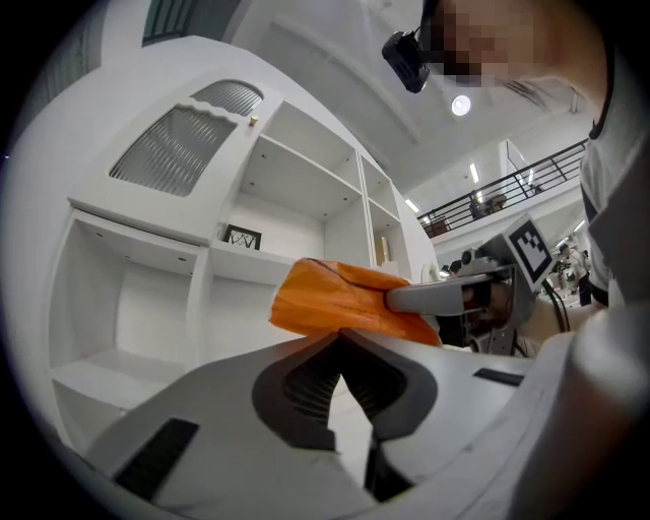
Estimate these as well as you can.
more distant of pixel column 401, row 145 / pixel column 264, row 237: Pixel column 401, row 145
pixel column 321, row 228 distance from lens: 68 centimetres
closer to viewer pixel column 280, row 245 vs pixel column 235, row 278: Pixel column 235, row 278
pixel column 254, row 311 compared to pixel column 261, row 193, nearer: Pixel column 254, row 311
3D dist pixel column 401, row 145 to pixel column 254, row 311: 366 centimetres
